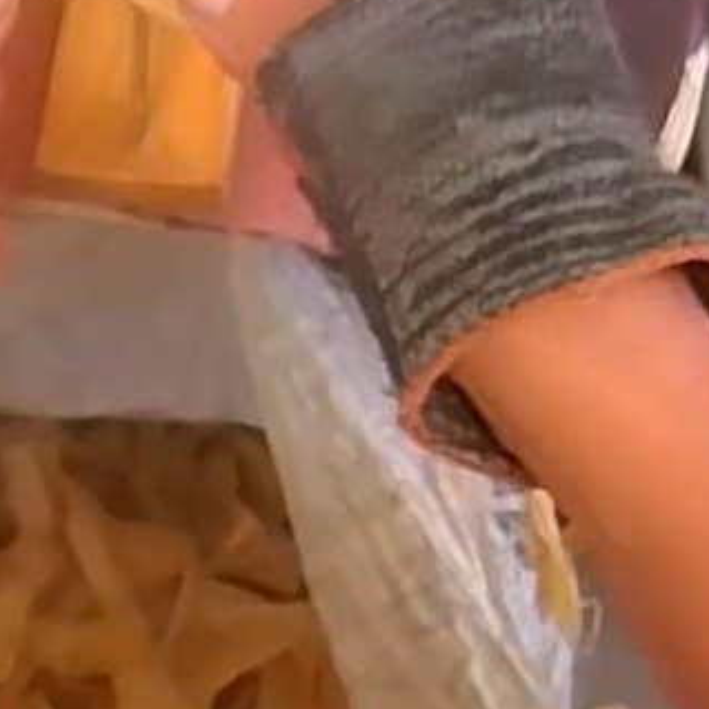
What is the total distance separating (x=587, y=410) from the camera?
0.28 meters

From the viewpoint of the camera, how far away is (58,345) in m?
0.54

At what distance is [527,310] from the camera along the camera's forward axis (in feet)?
0.91

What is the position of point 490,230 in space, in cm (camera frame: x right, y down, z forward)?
(2.3, -2.1, 27.7)

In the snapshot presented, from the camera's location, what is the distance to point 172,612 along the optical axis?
551 millimetres

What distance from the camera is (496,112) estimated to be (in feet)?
0.91

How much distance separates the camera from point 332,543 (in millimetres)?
451

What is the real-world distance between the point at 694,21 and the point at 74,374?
244mm

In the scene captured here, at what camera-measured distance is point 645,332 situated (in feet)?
0.91

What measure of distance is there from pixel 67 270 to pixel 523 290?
0.891 ft

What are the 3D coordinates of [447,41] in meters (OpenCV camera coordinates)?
(0.017, -0.056, 0.285)

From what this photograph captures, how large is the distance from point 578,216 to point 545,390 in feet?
0.10

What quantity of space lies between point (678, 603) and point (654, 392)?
0.120 ft

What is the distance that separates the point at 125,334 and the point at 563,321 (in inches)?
11.14

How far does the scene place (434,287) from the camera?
279 mm

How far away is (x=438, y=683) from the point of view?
438 millimetres

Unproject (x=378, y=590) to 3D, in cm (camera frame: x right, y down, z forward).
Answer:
(0.6, 6.3, 44.3)
